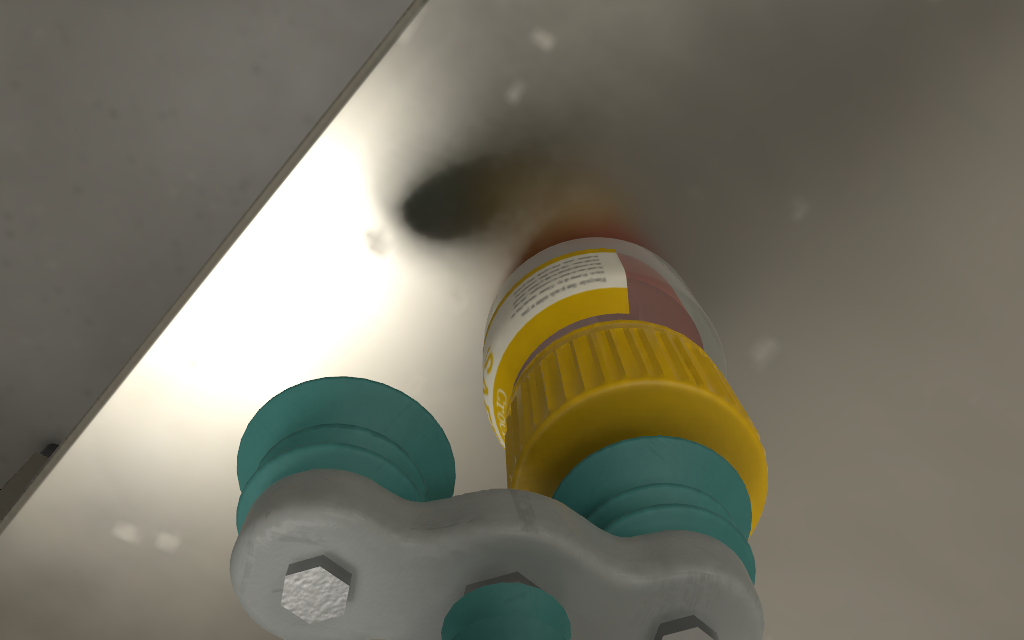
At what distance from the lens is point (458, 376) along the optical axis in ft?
0.688

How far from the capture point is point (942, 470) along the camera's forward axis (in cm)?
22.5

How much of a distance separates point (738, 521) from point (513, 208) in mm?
92

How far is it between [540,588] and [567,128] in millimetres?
112

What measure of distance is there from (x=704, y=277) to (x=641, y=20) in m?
0.061

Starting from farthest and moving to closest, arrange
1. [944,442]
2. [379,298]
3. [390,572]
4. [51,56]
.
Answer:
1. [51,56]
2. [944,442]
3. [379,298]
4. [390,572]

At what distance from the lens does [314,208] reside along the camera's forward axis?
0.631 ft

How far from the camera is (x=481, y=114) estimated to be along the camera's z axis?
0.609ft

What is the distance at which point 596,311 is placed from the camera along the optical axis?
0.163 metres

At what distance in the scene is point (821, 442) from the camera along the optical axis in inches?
8.68

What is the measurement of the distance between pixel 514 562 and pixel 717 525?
0.031 m

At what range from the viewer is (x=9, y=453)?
1204 millimetres

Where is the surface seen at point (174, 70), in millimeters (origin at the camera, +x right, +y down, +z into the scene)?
(-408, -302, 1016)

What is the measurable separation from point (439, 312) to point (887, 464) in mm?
126

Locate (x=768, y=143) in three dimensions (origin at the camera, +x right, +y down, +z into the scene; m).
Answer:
(0.058, -0.040, 0.190)

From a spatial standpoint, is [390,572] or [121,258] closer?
[390,572]

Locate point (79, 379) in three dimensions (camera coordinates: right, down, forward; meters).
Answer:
(-0.599, 0.082, 1.165)

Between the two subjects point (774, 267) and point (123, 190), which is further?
point (123, 190)

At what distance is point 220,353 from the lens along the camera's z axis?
0.205 metres

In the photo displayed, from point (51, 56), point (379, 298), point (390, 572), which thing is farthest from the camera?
point (51, 56)

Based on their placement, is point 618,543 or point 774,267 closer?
point 618,543

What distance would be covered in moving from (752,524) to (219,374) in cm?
13.1

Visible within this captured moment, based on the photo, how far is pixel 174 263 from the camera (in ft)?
3.632
